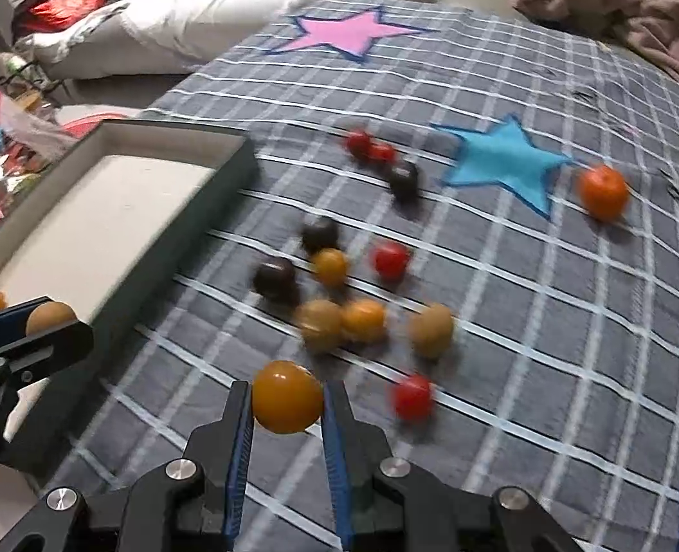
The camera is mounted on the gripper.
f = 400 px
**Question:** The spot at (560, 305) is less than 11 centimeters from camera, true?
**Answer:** No.

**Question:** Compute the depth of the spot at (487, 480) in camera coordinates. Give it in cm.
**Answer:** About 15.9 centimeters.

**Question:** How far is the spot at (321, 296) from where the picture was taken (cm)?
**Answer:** About 22.8 centimeters.

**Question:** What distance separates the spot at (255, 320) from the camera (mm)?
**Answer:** About 223 millimeters.

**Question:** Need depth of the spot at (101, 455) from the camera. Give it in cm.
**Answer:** About 17.8 centimeters.

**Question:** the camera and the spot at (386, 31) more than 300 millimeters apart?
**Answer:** Yes.

